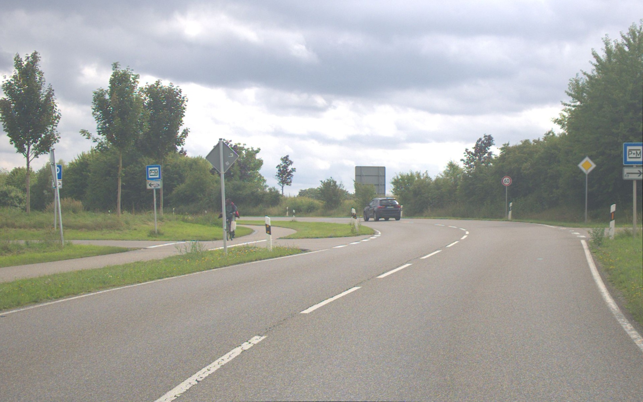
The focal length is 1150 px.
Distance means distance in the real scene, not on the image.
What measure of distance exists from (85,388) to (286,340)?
3.04 meters

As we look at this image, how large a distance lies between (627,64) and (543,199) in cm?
1814

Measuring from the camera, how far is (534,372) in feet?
31.3

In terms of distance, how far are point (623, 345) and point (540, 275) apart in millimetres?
8798

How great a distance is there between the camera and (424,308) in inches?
561

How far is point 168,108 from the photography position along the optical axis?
186ft

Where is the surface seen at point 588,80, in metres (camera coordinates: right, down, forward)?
(13.36, -5.75, 56.88)

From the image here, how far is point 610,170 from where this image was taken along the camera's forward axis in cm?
5829

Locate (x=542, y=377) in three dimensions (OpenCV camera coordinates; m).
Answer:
(1.78, 1.43, 9.14)

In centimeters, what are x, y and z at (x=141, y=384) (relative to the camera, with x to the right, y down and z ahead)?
(-135, 142, 876)

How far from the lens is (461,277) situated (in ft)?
64.0

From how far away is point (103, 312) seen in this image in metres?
13.8

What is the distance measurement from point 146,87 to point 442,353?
1613 inches

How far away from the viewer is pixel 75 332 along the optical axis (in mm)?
11885

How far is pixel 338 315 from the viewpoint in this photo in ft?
43.8

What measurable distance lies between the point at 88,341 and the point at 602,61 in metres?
49.7

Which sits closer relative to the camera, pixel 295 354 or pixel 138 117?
pixel 295 354

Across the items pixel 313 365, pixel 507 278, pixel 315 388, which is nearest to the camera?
pixel 315 388

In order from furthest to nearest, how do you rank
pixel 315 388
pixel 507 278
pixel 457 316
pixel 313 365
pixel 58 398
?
pixel 507 278 > pixel 457 316 > pixel 313 365 > pixel 315 388 > pixel 58 398

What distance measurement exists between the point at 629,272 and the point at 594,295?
314 cm

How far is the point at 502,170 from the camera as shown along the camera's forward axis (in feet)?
255

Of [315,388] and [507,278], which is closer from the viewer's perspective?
[315,388]

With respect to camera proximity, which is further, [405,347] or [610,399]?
[405,347]
